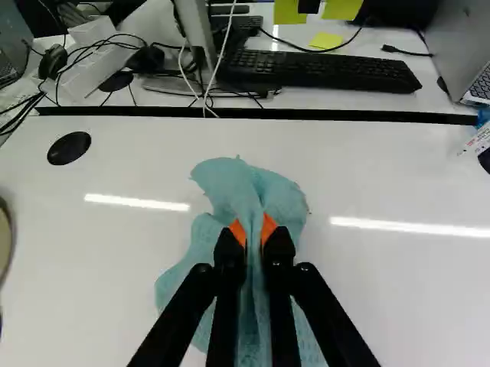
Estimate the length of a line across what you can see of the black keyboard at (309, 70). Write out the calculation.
Real span ≈ 43.1 cm
Edges: (220, 65), (415, 76)
Span in the image = √((415 - 220)² + (76 - 65)²) = 195 px
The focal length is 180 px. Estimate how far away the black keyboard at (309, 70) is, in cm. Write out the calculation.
Distance = focal length · real span / span in the image = 180 · 43.1 / 195 = 39.8 cm
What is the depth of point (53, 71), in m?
0.42
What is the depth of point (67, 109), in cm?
43.0
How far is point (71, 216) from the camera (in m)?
0.29
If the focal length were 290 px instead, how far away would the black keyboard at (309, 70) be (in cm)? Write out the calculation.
Distance = focal length · real span / span in the image = 290 · 43.1 / 195 = 64.1 cm
